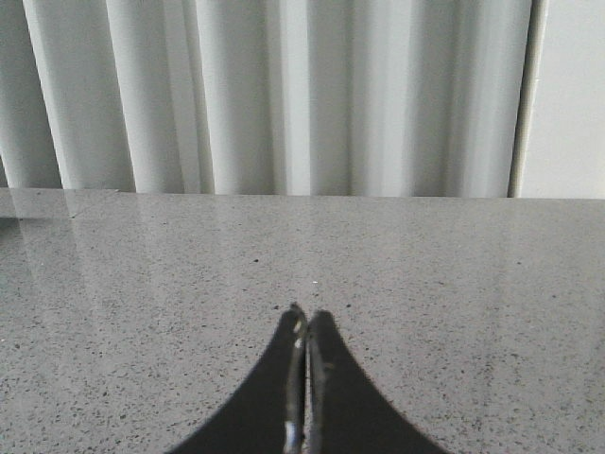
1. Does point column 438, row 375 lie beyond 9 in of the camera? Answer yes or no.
Yes.
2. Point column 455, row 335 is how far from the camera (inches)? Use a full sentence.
The distance between the lens and point column 455, row 335 is 13.6 in.
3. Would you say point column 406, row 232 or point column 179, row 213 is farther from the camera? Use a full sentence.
Of point column 406, row 232 and point column 179, row 213, the one sitting further away is point column 179, row 213.
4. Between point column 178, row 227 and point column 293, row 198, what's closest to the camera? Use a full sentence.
Of point column 178, row 227 and point column 293, row 198, the shallower in depth is point column 178, row 227.
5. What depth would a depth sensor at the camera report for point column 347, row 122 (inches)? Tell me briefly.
The depth of point column 347, row 122 is 25.4 in.
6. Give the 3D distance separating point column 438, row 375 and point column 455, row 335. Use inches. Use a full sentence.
In the real scene, point column 438, row 375 and point column 455, row 335 are separated by 1.9 in, point to point.
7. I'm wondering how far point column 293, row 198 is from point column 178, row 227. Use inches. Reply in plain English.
Straight-line distance, point column 178, row 227 to point column 293, row 198: 6.8 in.
